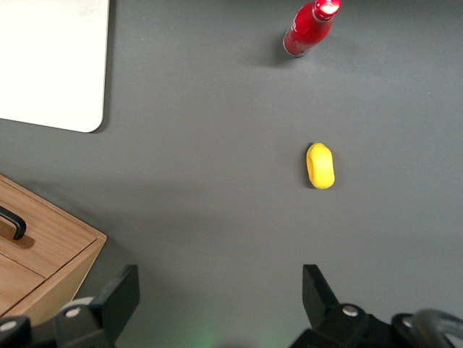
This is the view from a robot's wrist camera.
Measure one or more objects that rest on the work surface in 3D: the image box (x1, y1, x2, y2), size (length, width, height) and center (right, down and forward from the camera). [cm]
yellow oblong object: [307, 143, 335, 189], [7.7, 4.3, 4.7], [15.9, -1.8, 51.0] cm

